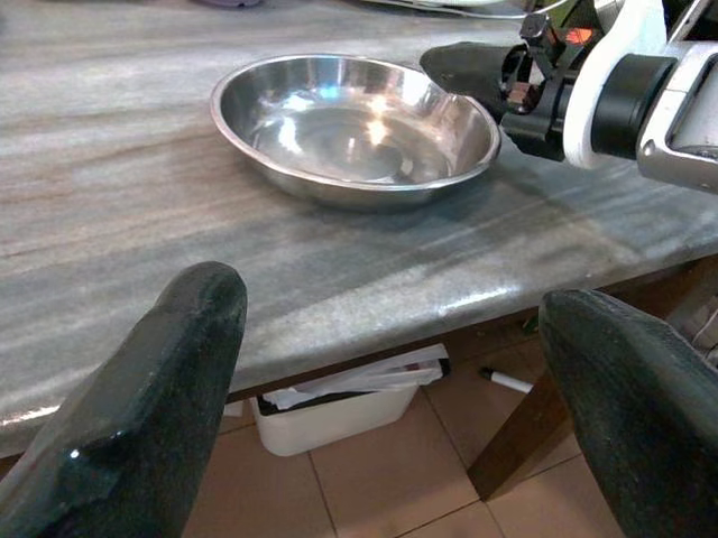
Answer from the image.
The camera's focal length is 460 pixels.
The distance separating the spot at pixel [336, 22] and the bowl at [349, 124] is roughly 191 mm.
The z-distance from the camera to the spot at pixel [355, 99] is 278 mm.
Taking depth into account, the spot at pixel [355, 99] and the spot at pixel [686, 131] are 172 mm apart.
Between the spot at pixel [686, 131] and the spot at pixel [631, 223], the one more in the foreground is the spot at pixel [686, 131].
Of the bowl at [349, 124] and the spot at pixel [126, 374], the one nearer the lens is the spot at pixel [126, 374].
Looking through the camera, the spot at pixel [481, 179] is about 238 mm away.
The z-distance from the camera to the spot at pixel [336, 22] is 397 mm.
